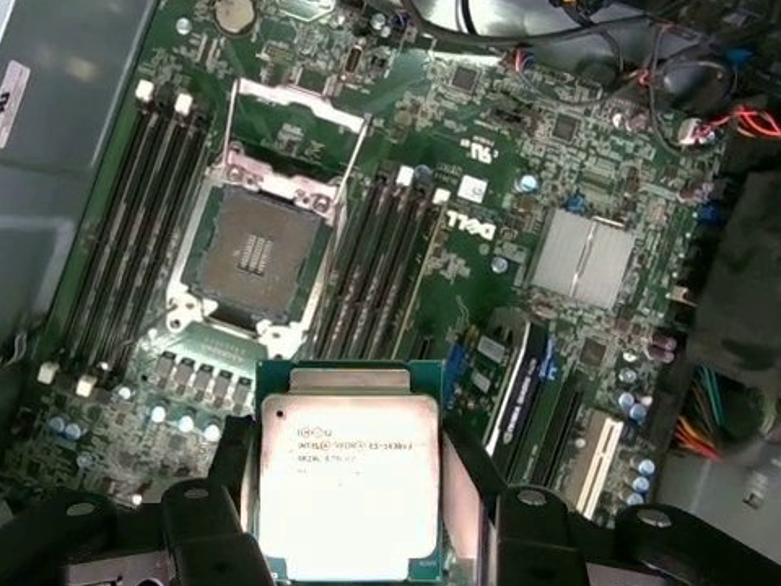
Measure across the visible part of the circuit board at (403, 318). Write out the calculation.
Actual size ≈ 30.3 cm
Opposite edges: (86, 213), (651, 401)
Apparent size = sqrt((651 - 86)^2 + (401 - 213)^2) = 595 px
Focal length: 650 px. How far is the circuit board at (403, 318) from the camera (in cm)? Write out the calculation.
Depth = focal length * actual size / apparent size = 650 * 30.3 / 595 = 33.1 cm
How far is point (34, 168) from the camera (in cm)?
26.1
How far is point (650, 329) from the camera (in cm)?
33.4
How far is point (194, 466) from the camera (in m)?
0.330
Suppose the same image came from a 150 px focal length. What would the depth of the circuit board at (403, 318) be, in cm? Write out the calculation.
Depth = focal length * actual size / apparent size = 150 * 30.3 / 595 = 7.6 cm
